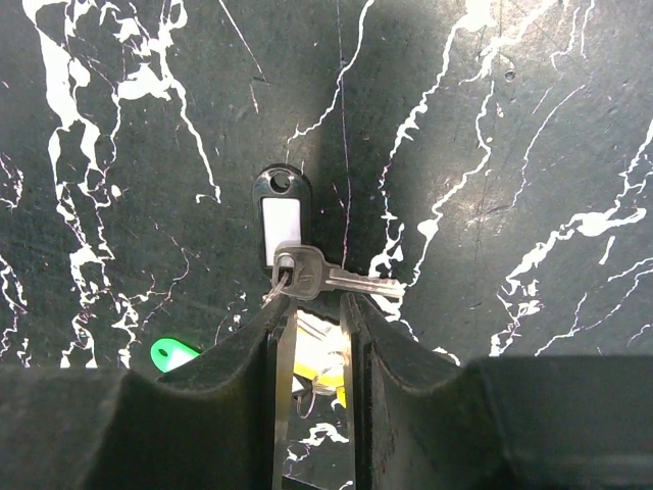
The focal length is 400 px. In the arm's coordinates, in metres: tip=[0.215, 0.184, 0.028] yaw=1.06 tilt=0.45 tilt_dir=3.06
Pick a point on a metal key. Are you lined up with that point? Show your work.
Metal key: at (313, 276)
Going straight down, the gripper lands at: (311, 278)
Gap right in the picture: about 0.001 m
Gap up in the picture: about 0.002 m
Picture right, in the arm's axes = (cos(yaw), sin(yaw)) = (cos(1.06), sin(1.06)) = (0.489, 0.872)
Picture up, in the arm's axes = (-sin(yaw), cos(yaw)) = (-0.872, 0.489)
Move = gap right * picture right + gap up * picture up = 0.001 * (0.489, 0.872) + 0.002 * (-0.872, 0.489) = (-0.001, 0.002) m
Goal = tip + move = (0.215, 0.184) + (-0.001, 0.002) = (0.214, 0.186) m
Length of the move = sqrt((-0.001)^2 + 0.002^2) = 0.002 m
Lined up (within 0.02 m)? 0.002 < 0.02, so yes
